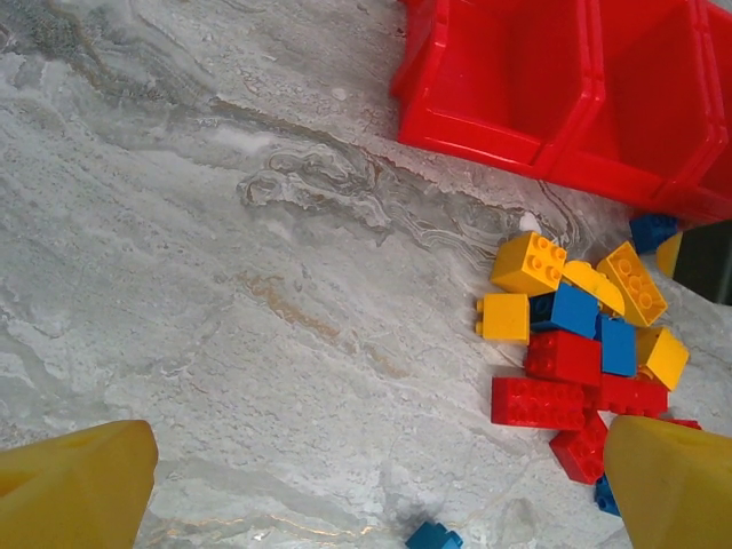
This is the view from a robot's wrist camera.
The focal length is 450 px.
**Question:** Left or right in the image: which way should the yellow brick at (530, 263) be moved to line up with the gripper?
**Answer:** left

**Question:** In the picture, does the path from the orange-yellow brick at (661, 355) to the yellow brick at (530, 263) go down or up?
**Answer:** up

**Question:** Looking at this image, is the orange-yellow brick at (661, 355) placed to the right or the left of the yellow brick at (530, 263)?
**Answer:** right

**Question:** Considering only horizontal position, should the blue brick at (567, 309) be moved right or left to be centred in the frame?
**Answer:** left

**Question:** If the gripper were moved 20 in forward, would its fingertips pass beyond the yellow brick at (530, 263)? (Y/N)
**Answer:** Y.

